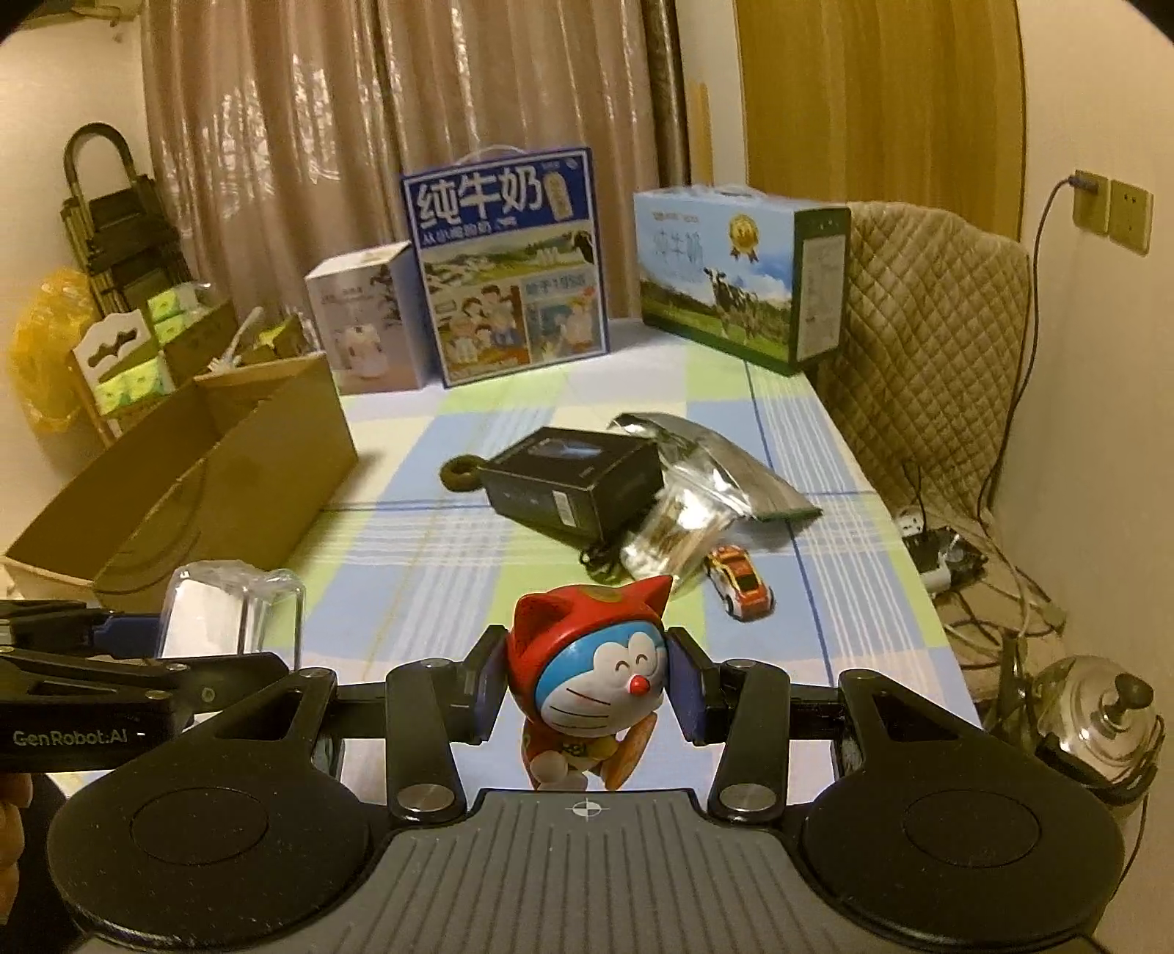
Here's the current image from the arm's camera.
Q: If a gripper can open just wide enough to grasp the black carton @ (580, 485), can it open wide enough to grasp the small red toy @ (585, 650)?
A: Yes.
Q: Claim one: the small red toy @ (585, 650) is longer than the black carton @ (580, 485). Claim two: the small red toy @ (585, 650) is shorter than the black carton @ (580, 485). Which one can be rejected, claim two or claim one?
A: Claim one.
